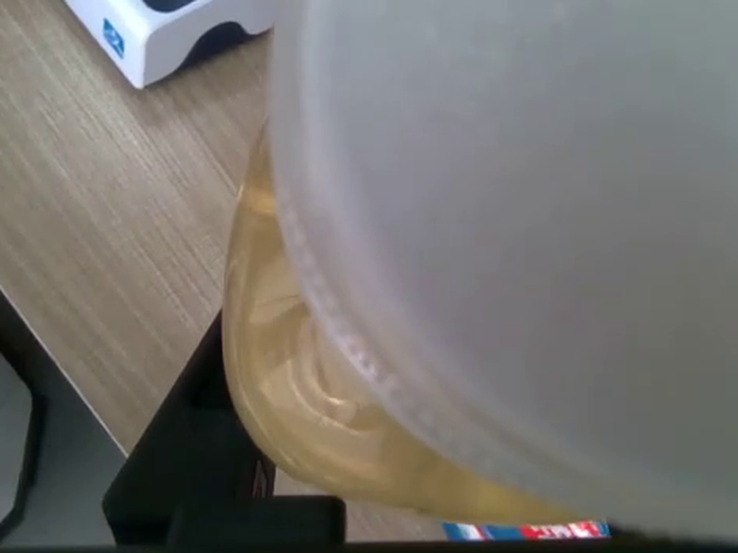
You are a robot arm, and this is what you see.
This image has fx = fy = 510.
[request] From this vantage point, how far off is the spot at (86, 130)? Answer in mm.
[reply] Maybe 290 mm.
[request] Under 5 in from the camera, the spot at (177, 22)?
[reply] nope
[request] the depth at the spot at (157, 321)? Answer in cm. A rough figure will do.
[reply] It's roughly 28 cm from the lens.
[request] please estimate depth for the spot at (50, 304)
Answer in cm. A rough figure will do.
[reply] The camera is 26 cm from the spot at (50, 304).
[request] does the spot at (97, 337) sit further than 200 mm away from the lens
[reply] yep
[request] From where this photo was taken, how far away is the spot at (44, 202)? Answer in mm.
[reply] Close to 271 mm.
